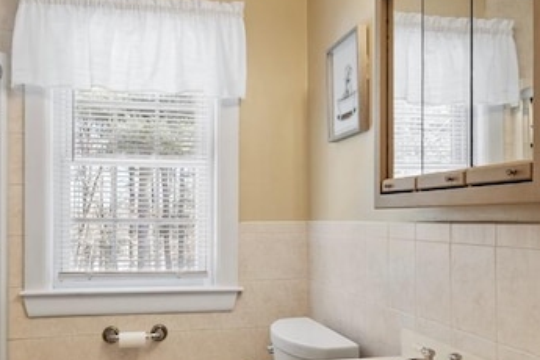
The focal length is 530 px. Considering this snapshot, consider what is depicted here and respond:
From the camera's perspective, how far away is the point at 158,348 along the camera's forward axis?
89.6 inches

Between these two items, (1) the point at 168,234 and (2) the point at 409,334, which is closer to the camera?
(2) the point at 409,334

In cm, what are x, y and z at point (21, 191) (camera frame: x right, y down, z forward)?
(-106, 5, 221)

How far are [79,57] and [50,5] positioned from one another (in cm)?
24

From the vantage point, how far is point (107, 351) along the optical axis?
2.22 m

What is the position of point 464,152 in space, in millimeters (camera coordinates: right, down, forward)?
(450, -59, 1275)

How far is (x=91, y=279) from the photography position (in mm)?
2306

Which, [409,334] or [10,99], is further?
[10,99]

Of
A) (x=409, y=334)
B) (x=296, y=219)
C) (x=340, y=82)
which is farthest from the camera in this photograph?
(x=296, y=219)

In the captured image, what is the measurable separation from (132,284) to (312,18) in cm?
147

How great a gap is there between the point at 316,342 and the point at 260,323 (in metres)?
0.55

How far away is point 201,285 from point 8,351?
0.87 m

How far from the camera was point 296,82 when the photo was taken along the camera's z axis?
2.59m

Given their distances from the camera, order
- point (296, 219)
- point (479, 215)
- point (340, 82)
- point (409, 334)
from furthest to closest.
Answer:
point (296, 219), point (340, 82), point (409, 334), point (479, 215)

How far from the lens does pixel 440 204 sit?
1289 millimetres

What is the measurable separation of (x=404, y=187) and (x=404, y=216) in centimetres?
24

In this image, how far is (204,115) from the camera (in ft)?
8.18

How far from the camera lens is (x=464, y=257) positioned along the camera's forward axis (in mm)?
1349

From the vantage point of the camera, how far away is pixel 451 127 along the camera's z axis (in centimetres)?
134

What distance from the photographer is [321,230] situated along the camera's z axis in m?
2.33

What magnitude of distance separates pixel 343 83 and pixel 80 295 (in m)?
1.39

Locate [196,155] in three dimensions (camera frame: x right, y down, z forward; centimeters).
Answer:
(-34, -11, 246)

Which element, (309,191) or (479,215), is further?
(309,191)
